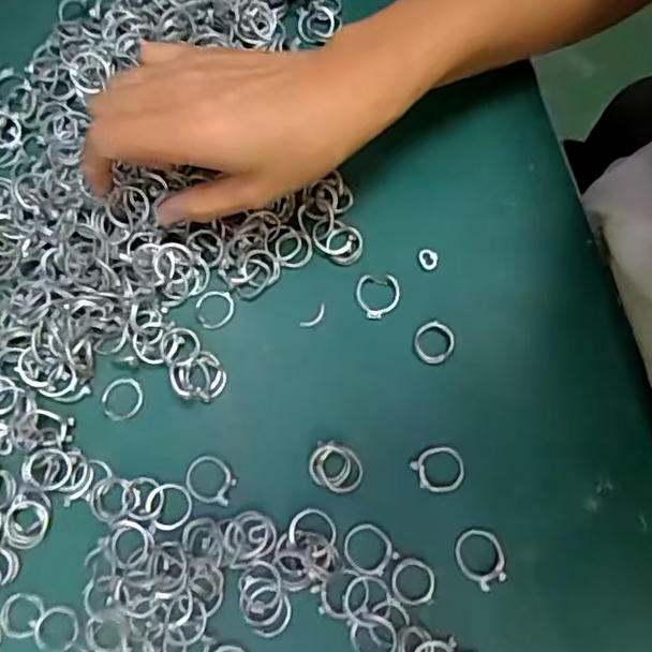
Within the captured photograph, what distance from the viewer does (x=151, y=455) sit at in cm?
33.2

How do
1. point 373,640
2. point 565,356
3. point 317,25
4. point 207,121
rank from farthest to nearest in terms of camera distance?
point 317,25 > point 565,356 > point 373,640 > point 207,121

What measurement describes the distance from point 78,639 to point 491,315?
24.8cm

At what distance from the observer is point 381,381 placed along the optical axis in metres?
0.339

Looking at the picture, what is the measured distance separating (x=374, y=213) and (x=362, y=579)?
18.3 centimetres

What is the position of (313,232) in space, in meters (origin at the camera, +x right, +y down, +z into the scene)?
(-0.007, -0.050, 0.359)

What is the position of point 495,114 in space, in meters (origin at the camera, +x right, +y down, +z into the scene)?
(0.095, -0.118, 0.376)

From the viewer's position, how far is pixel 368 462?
0.328 metres

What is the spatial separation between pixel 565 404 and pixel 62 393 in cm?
25.0

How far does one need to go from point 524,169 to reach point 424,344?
116 mm

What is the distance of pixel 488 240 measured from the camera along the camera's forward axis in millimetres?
359

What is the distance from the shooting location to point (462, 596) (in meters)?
0.309

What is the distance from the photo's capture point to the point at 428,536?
318mm

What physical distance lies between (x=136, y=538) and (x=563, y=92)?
47.4cm

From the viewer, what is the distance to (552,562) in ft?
1.025

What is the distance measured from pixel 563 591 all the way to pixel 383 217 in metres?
0.202

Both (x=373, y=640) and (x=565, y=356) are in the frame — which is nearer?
(x=373, y=640)

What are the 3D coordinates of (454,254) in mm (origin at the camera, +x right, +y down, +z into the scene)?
(67, -37, 355)

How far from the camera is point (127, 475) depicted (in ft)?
1.079

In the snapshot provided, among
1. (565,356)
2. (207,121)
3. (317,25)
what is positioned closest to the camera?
(207,121)

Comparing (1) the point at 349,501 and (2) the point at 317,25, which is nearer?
(1) the point at 349,501

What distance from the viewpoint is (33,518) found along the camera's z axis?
1.059 ft

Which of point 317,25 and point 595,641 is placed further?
point 317,25
